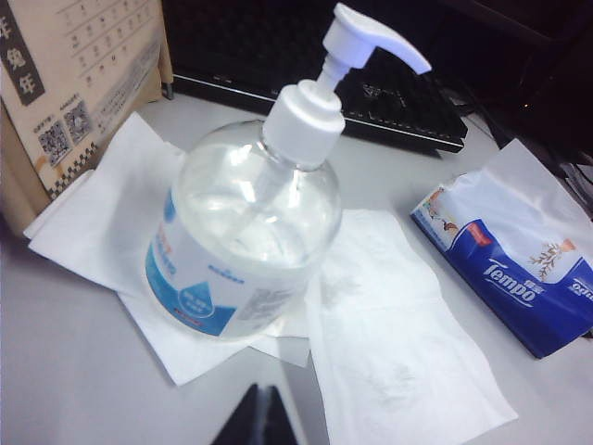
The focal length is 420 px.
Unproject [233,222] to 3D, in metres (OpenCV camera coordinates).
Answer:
(-0.030, -0.001, 0.177)

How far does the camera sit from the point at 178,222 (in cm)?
18.4

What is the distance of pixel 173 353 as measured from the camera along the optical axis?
212 mm

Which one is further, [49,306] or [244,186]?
[49,306]

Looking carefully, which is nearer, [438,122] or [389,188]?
[389,188]

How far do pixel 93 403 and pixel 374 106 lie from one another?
1.223 feet

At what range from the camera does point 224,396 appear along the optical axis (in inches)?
8.26

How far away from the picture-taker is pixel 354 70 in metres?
0.466

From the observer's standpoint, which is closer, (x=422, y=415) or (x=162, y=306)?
(x=162, y=306)

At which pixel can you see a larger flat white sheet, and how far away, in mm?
(399, 362), 272 mm

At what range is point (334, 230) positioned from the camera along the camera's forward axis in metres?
0.204

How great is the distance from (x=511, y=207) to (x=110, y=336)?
1.062ft

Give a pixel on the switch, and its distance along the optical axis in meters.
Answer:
(371,43), 0.150 meters

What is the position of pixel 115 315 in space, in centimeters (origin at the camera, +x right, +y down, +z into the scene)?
(-9.5, 4.6, 21.3)

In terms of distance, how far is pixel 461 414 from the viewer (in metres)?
0.268

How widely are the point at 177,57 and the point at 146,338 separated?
0.239m

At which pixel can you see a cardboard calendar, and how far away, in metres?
[75, 82], 0.218 metres

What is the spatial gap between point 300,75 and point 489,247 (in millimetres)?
233

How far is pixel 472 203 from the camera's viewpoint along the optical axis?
36.6cm

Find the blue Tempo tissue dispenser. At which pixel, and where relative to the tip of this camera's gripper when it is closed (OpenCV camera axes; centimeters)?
(513, 270), offset (17.6, -0.1, 24.1)

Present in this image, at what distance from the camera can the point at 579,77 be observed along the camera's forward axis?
0.621m
